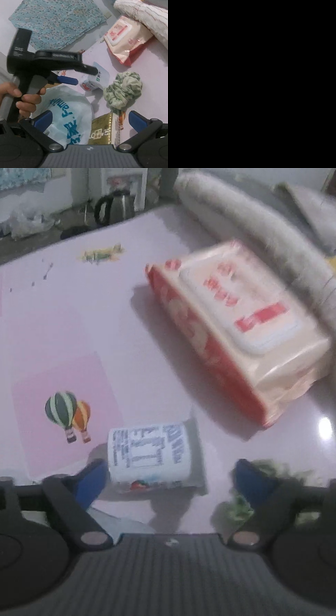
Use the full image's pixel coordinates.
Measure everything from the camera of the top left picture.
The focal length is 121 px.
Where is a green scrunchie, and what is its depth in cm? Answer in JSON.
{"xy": [123, 90], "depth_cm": 20.7}
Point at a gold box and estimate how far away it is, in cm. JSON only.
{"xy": [103, 132], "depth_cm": 19.4}
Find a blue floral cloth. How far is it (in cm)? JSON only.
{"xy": [58, 13], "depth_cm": 161.1}
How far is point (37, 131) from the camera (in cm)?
7.2
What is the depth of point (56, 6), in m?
1.535
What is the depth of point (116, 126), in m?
0.201
